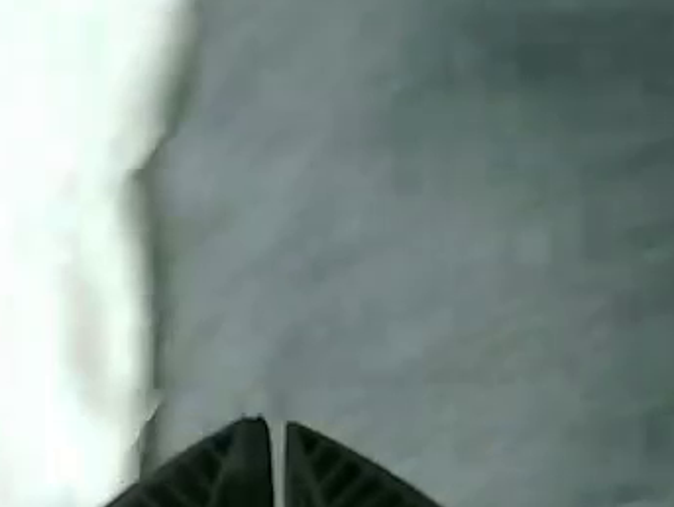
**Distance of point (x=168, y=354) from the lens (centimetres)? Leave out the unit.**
24.2

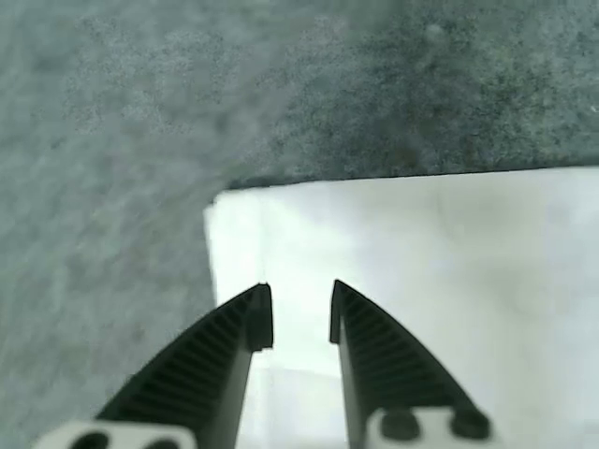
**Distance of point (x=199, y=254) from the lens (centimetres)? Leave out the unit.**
19.8

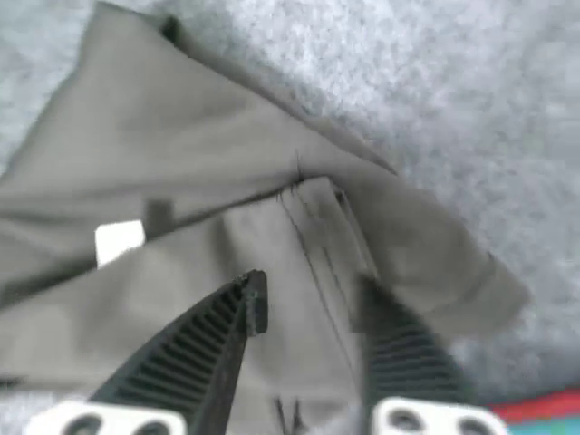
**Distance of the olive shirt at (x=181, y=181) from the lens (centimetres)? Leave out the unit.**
14.9

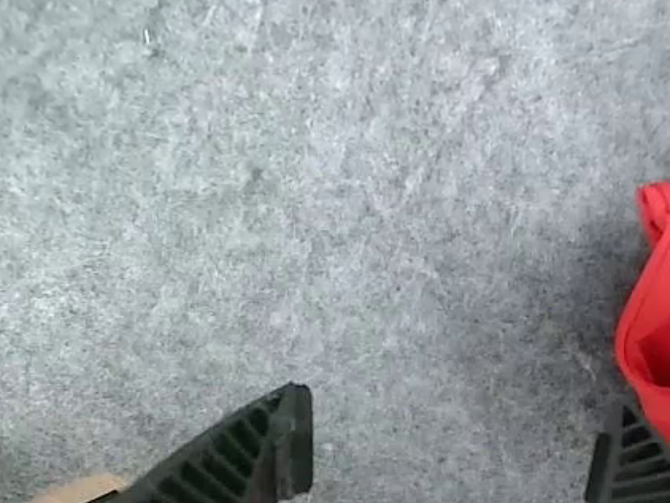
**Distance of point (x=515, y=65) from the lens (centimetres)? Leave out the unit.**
21.6

